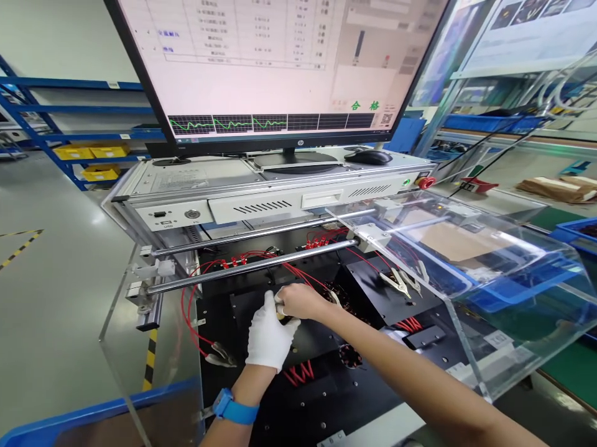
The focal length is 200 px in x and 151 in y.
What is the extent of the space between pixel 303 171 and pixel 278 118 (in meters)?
0.134

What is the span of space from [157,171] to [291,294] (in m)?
0.425

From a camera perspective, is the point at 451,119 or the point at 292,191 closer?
the point at 292,191

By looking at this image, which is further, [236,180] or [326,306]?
[236,180]

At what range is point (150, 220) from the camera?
303mm

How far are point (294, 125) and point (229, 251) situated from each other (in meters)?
0.580

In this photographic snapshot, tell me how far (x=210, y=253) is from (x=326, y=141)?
0.606 meters

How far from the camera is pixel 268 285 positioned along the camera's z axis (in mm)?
579

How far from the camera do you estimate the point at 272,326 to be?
0.326 metres

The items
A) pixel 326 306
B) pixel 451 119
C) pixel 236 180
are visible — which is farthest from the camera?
pixel 451 119

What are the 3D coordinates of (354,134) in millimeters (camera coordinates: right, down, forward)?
(126, -268, 466)

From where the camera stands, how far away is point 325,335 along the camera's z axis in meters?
0.405

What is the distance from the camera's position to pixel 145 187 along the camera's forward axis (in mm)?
315

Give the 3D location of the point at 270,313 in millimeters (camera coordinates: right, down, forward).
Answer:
(-52, 217, 345)

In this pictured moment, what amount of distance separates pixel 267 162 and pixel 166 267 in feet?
1.131

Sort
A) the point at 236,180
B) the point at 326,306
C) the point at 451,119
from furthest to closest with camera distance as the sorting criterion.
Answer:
the point at 451,119 → the point at 236,180 → the point at 326,306

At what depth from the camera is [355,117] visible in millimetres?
436

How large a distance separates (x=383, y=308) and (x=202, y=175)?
0.561 meters

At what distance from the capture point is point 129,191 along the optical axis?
30.0 cm

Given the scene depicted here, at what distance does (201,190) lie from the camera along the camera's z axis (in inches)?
12.44

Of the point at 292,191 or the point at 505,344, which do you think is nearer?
the point at 292,191

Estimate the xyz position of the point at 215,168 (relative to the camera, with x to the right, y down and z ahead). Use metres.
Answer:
(-0.182, -0.160, 0.421)

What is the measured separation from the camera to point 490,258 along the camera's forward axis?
0.664m
